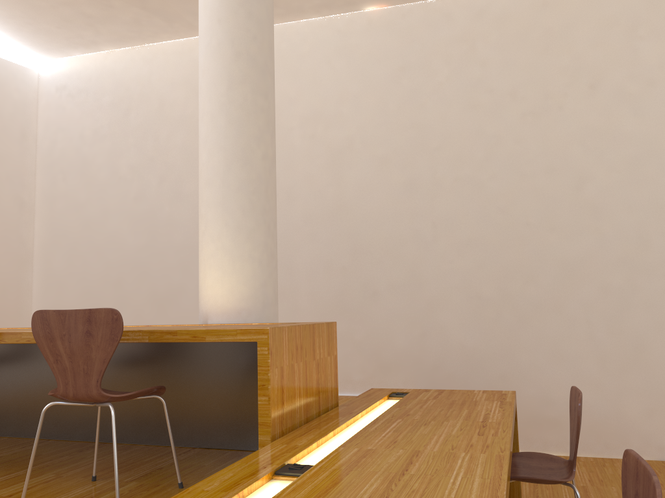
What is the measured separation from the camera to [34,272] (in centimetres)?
558

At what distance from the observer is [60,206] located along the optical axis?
18.2 ft

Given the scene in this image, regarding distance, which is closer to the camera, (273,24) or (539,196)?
(273,24)

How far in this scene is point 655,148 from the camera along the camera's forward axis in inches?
156

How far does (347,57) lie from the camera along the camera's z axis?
476 cm

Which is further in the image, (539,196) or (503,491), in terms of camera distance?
(539,196)

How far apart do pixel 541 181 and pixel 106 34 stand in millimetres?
3971

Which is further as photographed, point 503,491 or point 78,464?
point 78,464

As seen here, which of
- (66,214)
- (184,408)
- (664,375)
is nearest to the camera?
(184,408)

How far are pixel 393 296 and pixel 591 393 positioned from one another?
1530 mm

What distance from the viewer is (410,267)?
443cm

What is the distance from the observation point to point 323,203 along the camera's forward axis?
15.4 ft

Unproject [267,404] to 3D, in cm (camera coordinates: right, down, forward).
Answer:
(-22, 54, 198)

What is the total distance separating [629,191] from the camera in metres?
3.99

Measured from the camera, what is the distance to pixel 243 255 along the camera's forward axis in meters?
2.98

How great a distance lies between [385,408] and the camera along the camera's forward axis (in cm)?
263

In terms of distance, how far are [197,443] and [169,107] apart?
11.2 feet

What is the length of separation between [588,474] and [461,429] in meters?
1.97

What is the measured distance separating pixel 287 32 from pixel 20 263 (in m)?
3.29

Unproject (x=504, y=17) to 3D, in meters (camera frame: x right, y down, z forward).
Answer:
(1.31, -1.76, 4.38)

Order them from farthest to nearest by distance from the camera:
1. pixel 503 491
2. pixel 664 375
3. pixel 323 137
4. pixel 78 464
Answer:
1. pixel 323 137
2. pixel 664 375
3. pixel 78 464
4. pixel 503 491

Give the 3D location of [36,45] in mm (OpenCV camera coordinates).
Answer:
(-2804, -1926, 5447)

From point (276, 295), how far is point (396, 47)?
254 cm
